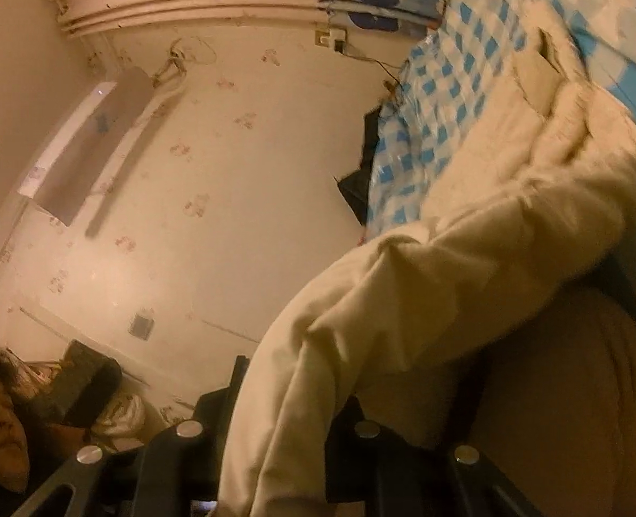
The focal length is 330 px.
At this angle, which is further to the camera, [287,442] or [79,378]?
[79,378]

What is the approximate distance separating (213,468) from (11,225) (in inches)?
80.21

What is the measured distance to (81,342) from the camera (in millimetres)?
1028

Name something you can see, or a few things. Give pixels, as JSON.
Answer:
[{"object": "fur-trimmed hood", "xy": [564, 64]}]

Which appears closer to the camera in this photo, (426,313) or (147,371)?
(426,313)

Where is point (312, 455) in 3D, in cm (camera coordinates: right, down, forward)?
(0.0, 4.5, 6.6)

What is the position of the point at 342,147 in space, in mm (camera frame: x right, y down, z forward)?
(116, -497, 1410)

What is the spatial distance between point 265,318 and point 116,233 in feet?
2.515

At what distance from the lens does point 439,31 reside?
84.6 cm

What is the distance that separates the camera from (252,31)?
4.469ft

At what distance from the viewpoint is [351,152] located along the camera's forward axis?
1400 millimetres

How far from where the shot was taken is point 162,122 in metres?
1.497

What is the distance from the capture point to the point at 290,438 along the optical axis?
0.212ft

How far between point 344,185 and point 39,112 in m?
1.813

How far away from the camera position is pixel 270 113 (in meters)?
1.502

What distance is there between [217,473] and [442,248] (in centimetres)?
8.8

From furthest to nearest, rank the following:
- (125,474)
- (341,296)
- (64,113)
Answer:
1. (64,113)
2. (341,296)
3. (125,474)

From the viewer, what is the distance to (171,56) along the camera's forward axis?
1574 mm
